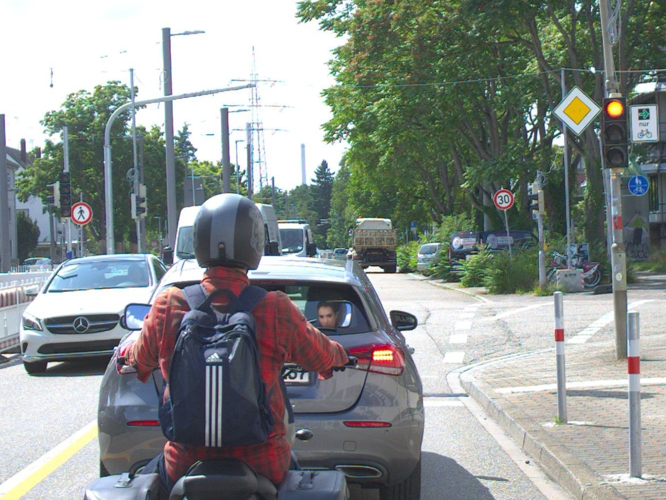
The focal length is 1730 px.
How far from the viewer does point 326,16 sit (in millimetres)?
71742

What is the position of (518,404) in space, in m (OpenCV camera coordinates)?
(1.67, 1.38, 15.55)

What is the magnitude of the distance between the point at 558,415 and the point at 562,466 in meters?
2.95

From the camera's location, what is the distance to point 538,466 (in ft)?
39.3

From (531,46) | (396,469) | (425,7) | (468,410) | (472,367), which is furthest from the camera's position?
(531,46)

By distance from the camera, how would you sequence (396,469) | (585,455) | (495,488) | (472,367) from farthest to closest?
1. (472,367)
2. (585,455)
3. (495,488)
4. (396,469)

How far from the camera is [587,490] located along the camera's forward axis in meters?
10.3

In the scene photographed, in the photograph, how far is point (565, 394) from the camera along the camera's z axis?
16.3 m

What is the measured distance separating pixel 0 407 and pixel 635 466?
26.9ft

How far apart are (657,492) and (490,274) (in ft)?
167

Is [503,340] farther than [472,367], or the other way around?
[503,340]

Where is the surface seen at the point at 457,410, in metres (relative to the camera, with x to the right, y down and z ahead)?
(1.16, 1.49, 16.13)

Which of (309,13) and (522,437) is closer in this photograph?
(522,437)

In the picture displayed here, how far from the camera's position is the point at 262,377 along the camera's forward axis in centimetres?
531

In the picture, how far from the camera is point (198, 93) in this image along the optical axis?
45.6 m

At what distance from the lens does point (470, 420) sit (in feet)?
50.1

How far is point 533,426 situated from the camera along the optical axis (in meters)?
13.4

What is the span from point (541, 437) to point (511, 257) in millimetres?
47961

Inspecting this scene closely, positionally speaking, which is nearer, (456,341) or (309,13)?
(456,341)

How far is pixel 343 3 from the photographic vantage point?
232 feet

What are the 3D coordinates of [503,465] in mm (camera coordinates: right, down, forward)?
(1193, 1499, 12087)

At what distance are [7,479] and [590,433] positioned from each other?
4.32 m

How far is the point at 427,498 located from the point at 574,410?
18.0 feet
